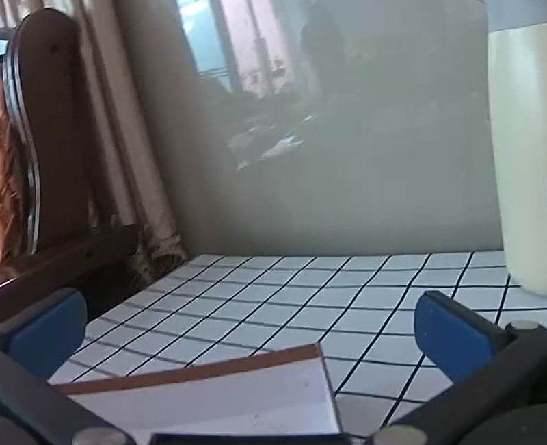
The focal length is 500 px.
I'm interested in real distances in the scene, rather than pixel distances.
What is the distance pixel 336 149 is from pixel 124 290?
37.6 centimetres

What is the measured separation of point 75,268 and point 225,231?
0.721ft

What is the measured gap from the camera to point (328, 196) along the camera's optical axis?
61.8 cm

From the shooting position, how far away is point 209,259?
697 millimetres

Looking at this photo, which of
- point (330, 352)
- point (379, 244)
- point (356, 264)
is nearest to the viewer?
point (330, 352)

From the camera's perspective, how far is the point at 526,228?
1.219 feet

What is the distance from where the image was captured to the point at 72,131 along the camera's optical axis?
2.250 ft

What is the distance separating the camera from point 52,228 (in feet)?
2.143

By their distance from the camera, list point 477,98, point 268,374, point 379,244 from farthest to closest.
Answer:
point 379,244, point 477,98, point 268,374

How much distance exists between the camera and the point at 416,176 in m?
0.549

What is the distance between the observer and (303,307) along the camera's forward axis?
0.492m

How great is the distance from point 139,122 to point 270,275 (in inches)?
12.09

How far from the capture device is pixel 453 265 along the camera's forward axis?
49.0cm

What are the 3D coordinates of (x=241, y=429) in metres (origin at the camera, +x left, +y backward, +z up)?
(0.020, -0.322, -0.139)

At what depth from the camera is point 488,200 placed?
511mm

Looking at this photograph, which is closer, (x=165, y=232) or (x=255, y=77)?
(x=255, y=77)

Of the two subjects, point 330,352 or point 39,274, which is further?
point 39,274

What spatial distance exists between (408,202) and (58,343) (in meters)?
0.501

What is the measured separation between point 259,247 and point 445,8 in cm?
39.5

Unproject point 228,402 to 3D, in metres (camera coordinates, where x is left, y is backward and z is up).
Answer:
(0.030, -0.334, -0.124)

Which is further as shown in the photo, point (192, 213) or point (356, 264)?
point (192, 213)

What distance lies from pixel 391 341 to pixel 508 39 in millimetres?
251

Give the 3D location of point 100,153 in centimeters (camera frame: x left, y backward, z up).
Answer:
(25.9, -72.7, 10.1)
